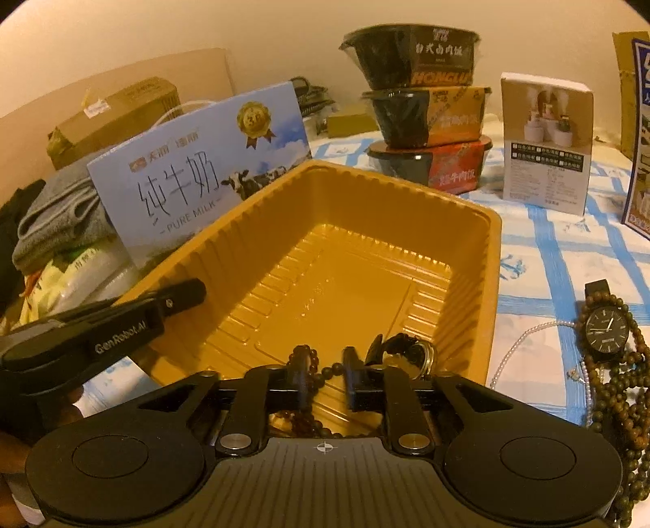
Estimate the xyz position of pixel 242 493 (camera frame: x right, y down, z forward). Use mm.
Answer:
(-14, 37, 42)

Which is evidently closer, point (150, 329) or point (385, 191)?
point (150, 329)

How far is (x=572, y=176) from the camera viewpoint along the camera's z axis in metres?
0.29

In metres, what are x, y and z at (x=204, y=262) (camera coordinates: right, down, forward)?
(-0.088, -0.013, 0.213)

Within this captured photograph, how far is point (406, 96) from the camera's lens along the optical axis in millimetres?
318

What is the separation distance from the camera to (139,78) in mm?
794

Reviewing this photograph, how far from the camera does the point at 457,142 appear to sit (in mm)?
377

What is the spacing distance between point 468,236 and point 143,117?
0.88 metres

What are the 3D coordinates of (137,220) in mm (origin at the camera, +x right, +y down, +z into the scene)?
(-199, -64, 276)

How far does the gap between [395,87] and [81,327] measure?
1.320ft

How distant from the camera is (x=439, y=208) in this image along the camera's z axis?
27.3 centimetres

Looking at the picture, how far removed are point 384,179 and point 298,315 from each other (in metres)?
0.16

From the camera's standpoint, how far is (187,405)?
67 millimetres

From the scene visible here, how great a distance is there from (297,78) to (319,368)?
1244 millimetres

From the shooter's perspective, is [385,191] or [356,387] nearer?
[356,387]

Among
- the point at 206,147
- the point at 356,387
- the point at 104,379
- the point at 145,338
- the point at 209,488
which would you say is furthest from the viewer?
the point at 206,147

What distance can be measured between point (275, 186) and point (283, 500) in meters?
0.27

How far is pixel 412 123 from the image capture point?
34.6cm

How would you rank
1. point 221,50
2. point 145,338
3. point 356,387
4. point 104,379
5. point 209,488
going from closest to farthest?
1. point 209,488
2. point 356,387
3. point 145,338
4. point 104,379
5. point 221,50

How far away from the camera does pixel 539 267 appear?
0.26 m

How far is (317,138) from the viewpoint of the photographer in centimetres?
88.7

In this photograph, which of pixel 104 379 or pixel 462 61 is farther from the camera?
pixel 462 61

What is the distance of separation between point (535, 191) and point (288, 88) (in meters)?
0.37
